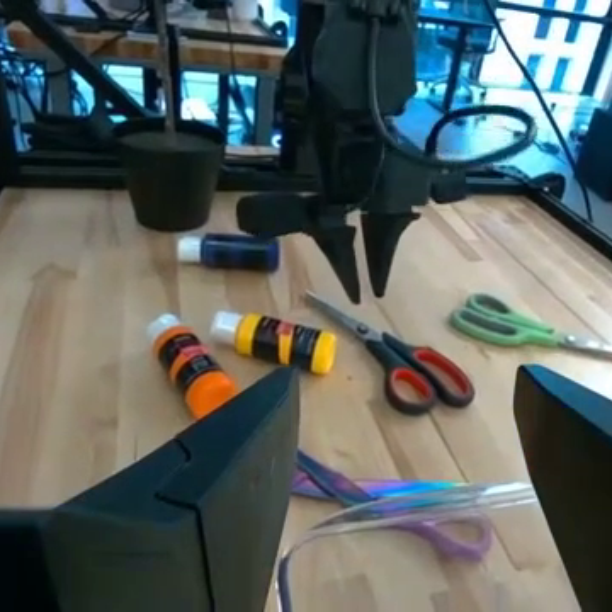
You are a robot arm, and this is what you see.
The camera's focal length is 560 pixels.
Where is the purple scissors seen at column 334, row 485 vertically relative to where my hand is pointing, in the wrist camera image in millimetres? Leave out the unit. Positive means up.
-177
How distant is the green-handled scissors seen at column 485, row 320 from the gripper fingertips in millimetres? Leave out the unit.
443
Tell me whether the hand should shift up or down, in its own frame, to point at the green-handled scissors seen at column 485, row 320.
down
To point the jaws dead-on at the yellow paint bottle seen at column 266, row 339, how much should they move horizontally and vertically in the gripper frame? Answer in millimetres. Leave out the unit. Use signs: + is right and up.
(-92, -124)
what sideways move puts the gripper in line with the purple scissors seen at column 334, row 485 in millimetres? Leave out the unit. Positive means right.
-34
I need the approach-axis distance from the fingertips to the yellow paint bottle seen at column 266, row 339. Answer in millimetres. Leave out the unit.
303
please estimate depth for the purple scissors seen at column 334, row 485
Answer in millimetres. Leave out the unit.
354
